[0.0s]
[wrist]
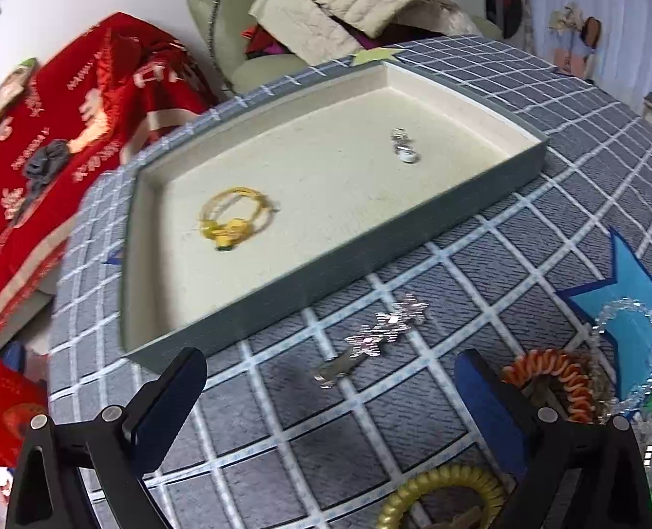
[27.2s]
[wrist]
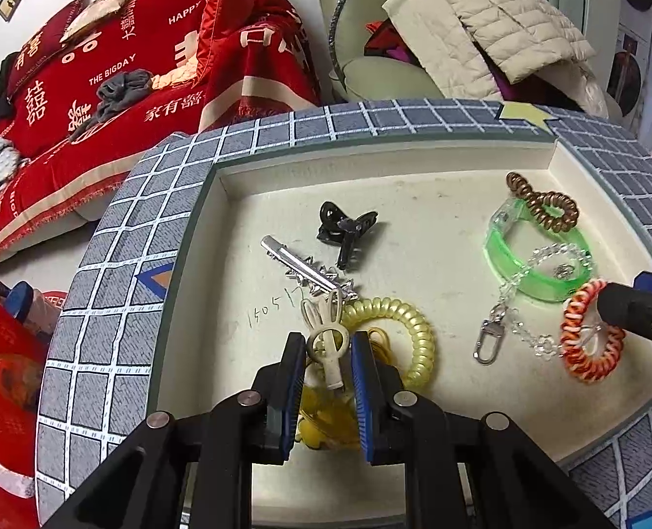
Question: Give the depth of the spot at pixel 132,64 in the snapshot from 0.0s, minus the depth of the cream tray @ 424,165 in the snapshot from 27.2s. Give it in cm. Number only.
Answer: 53.3

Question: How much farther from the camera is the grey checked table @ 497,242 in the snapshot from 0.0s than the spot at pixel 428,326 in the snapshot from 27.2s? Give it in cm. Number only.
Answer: 2.1

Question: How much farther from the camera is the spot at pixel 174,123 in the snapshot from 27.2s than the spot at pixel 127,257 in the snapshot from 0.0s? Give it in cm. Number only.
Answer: 56.7

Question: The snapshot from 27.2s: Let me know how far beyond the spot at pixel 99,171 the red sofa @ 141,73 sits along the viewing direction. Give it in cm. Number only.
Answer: 12.9

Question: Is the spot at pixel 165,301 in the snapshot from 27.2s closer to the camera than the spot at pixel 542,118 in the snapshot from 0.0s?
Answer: Yes.

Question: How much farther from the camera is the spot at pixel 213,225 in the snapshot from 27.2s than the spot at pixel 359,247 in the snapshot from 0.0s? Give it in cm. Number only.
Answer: 4.6

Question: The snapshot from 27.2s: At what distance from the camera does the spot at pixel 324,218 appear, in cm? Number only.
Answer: 16.3

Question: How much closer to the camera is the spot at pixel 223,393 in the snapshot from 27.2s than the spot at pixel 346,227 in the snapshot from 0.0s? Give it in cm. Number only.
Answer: 5.2

